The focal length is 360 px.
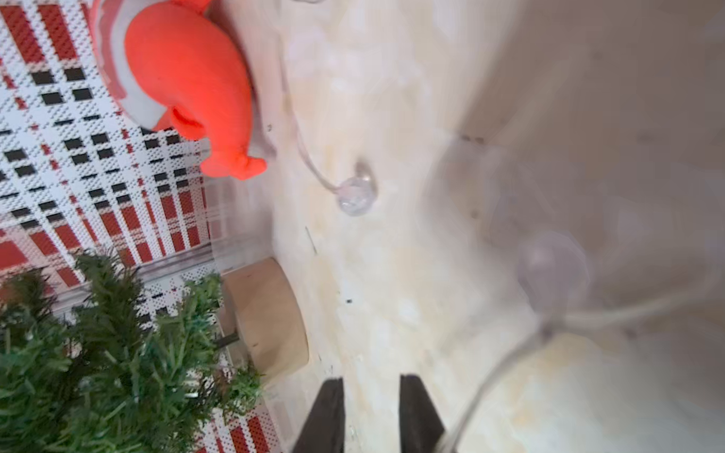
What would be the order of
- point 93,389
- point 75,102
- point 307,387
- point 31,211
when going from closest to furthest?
point 93,389 < point 307,387 < point 75,102 < point 31,211

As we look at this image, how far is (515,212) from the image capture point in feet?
0.338

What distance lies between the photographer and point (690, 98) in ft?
0.209

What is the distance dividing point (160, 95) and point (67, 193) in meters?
0.481

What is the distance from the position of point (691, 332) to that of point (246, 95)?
26.3 centimetres

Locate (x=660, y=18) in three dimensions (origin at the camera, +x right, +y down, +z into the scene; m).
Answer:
(0.056, -0.036, 0.064)

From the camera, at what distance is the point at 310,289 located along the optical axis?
0.928 ft

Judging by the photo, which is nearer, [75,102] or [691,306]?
[691,306]

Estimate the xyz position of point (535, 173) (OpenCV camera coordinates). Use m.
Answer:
(0.046, -0.014, 0.094)

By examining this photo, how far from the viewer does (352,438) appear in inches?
11.51

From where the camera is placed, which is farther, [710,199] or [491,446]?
[491,446]

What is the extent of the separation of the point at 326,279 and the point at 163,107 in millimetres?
197

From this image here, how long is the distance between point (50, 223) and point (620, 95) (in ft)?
2.677

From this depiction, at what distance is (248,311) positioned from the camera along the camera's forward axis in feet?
1.033

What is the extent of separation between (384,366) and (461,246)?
0.346 feet

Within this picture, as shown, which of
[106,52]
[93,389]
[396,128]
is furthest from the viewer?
[106,52]

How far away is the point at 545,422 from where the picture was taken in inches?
4.59

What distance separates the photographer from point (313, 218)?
236 millimetres

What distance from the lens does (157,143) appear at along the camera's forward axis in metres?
0.631

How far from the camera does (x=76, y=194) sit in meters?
0.619

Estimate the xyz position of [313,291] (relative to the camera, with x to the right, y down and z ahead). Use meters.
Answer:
(-0.037, 0.046, 0.277)

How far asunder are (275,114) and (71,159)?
1.691 ft
